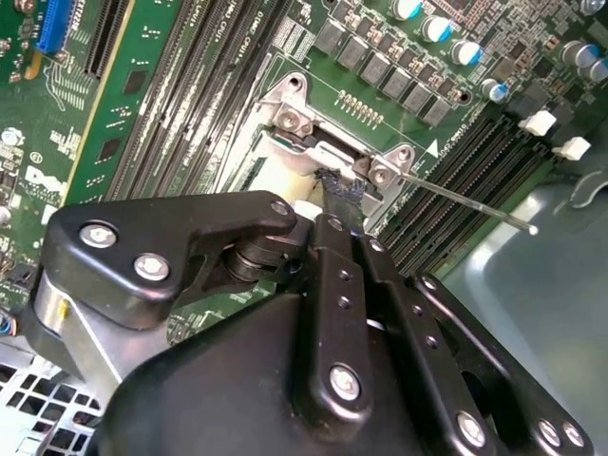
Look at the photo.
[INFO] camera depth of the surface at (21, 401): 0.236 meters.
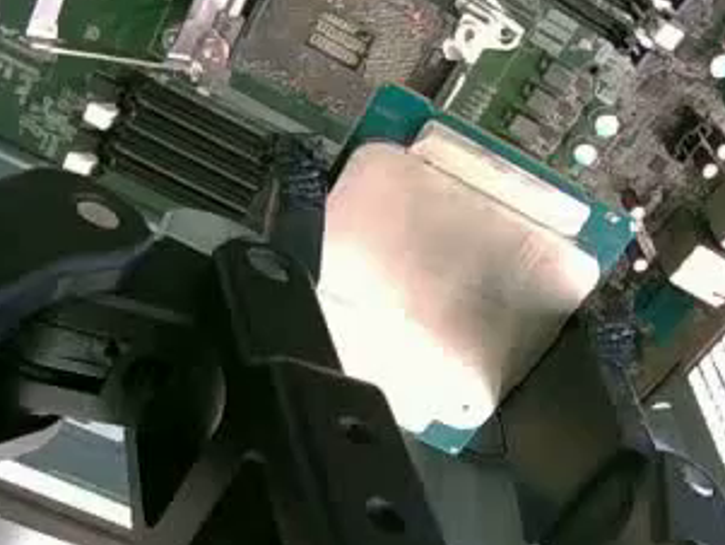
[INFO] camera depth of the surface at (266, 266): 0.111 meters.
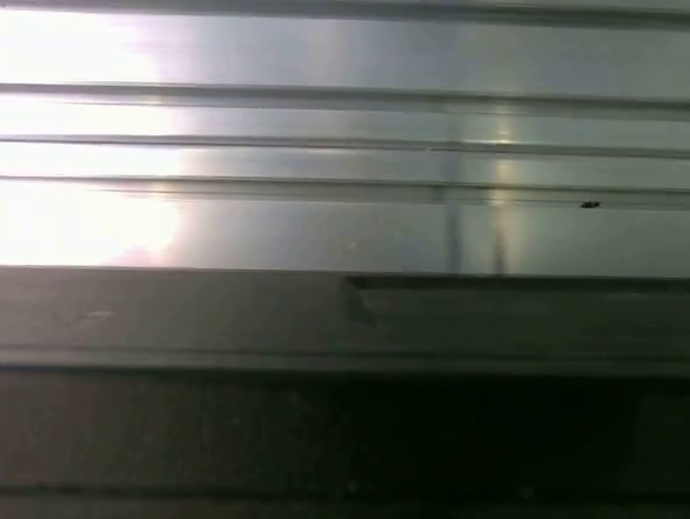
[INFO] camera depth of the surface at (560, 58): 0.204 meters.
